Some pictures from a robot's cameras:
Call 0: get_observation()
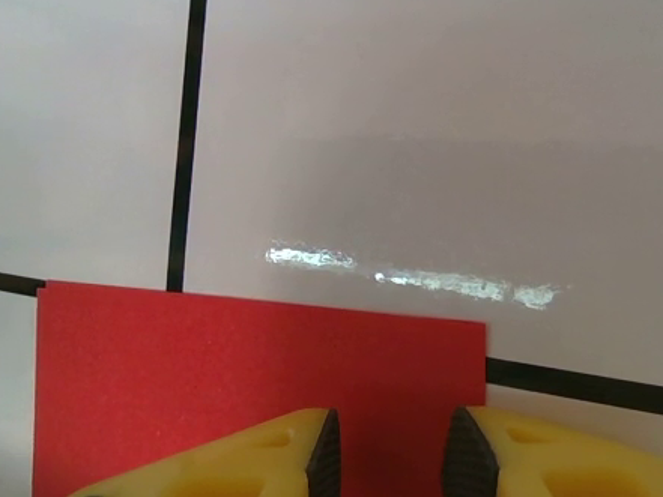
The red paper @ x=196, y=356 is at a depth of one hundred twelve millimetres.
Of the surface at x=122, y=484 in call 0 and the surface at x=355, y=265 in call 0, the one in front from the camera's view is the surface at x=122, y=484 in call 0.
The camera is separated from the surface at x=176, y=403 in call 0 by one hundred fourteen millimetres.
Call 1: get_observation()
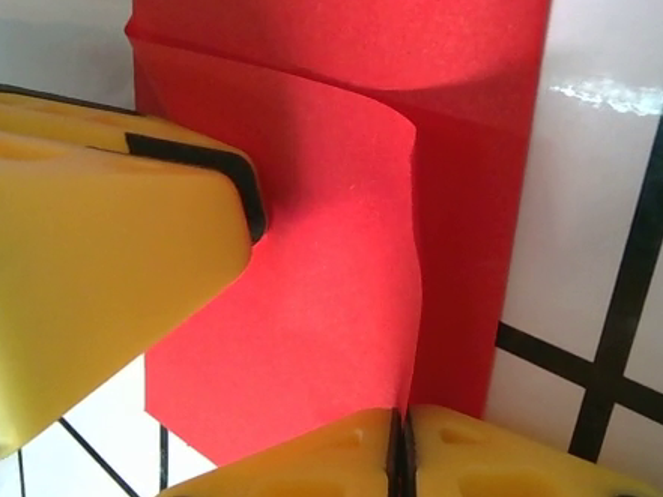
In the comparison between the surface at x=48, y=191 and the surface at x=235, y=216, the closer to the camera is the surface at x=48, y=191.
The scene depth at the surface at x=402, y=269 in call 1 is ninety-three millimetres.
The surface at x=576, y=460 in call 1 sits seventy millimetres from the camera.
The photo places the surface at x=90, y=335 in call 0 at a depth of one hundred twenty-four millimetres.
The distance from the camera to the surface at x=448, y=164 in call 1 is eighty-three millimetres.
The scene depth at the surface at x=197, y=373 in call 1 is one hundred forty-one millimetres.
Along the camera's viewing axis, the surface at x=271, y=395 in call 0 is one hundred five millimetres out.
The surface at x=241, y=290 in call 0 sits one hundred eight millimetres from the camera.
